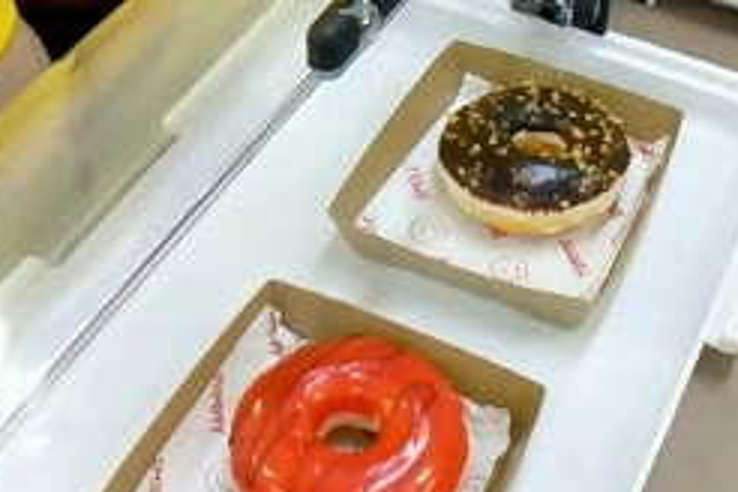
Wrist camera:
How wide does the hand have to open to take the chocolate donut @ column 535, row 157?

9.2 centimeters wide.

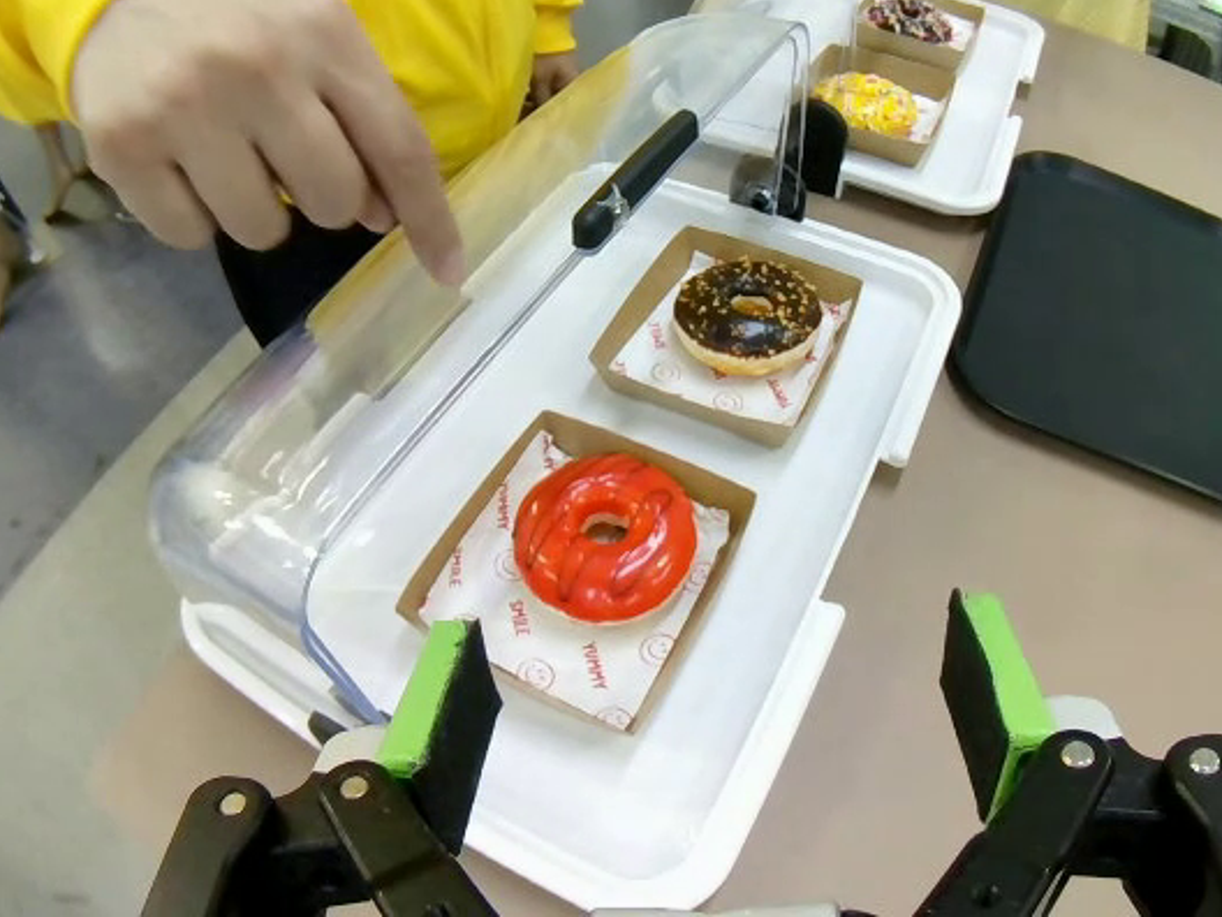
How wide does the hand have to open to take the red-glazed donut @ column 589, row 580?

8.9 centimeters wide.

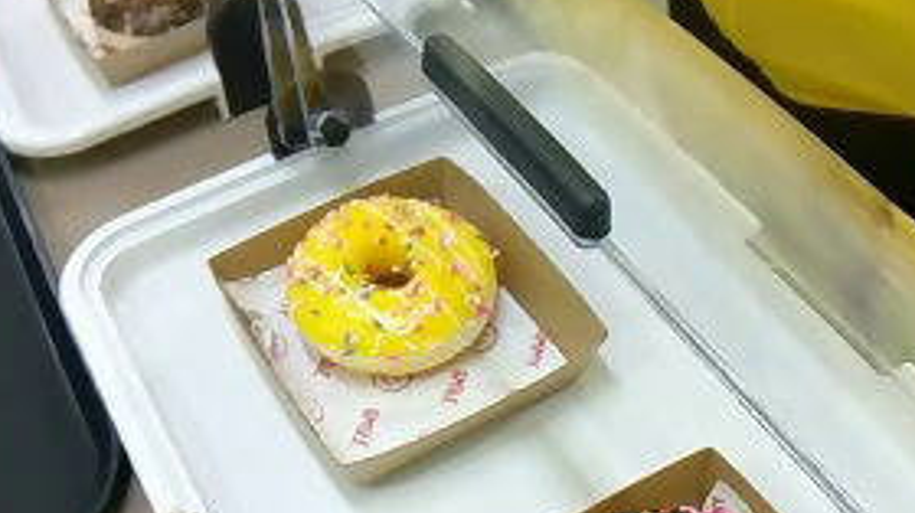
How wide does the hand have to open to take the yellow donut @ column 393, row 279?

9.1 centimeters wide.

